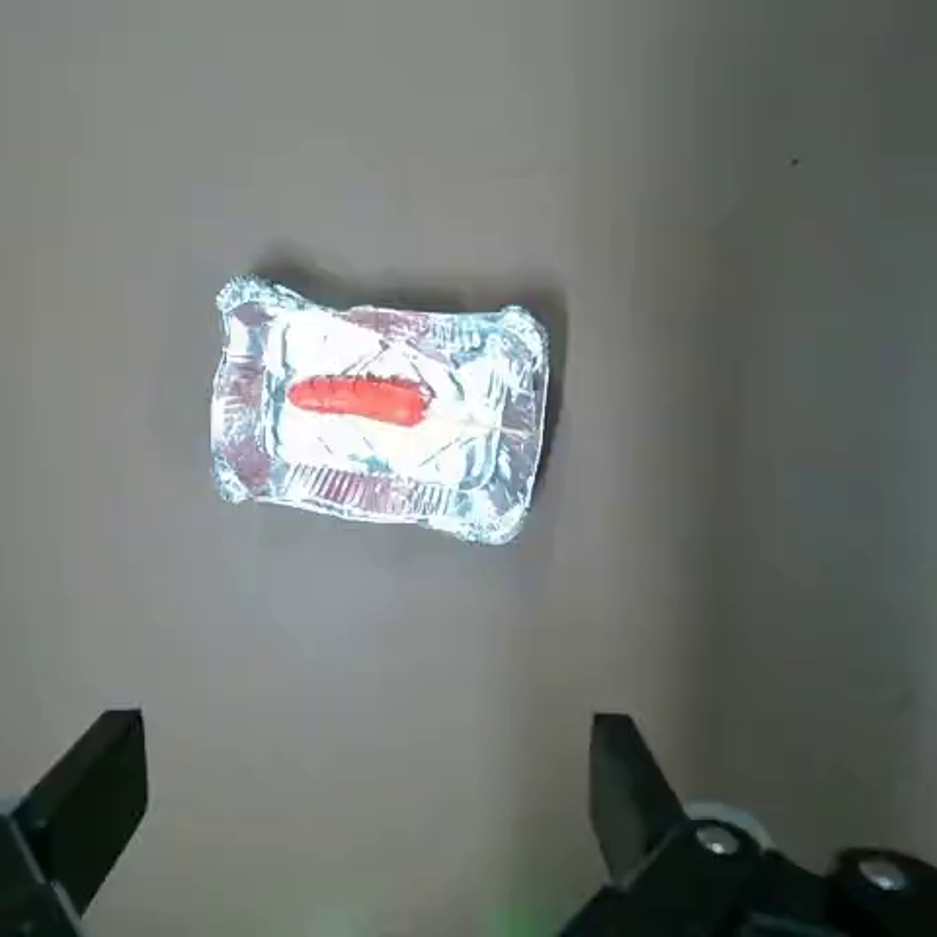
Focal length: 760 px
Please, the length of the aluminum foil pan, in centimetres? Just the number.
23.3
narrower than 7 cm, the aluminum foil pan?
Nope.
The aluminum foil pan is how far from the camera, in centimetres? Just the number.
52.1
